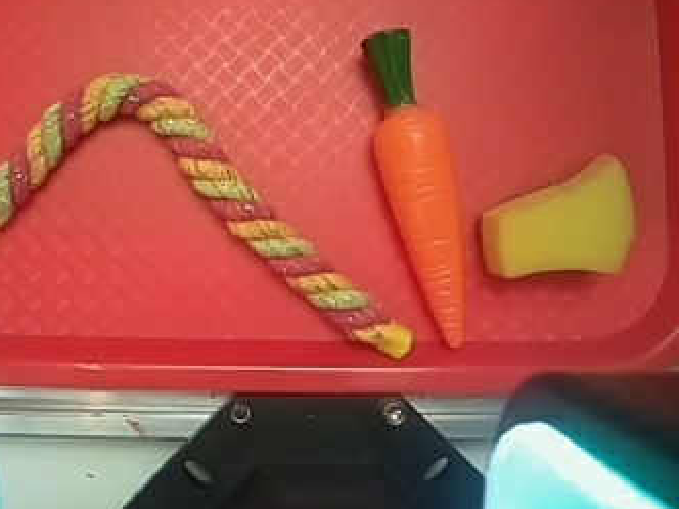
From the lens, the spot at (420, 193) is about 28.4 centimeters away.
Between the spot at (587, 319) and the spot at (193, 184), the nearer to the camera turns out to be the spot at (193, 184).
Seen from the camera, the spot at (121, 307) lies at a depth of 28.1 centimeters.
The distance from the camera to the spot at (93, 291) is 27.9 centimeters.
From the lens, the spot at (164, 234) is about 28.4 centimeters away.
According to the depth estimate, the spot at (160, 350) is 27.7 centimeters from the camera.
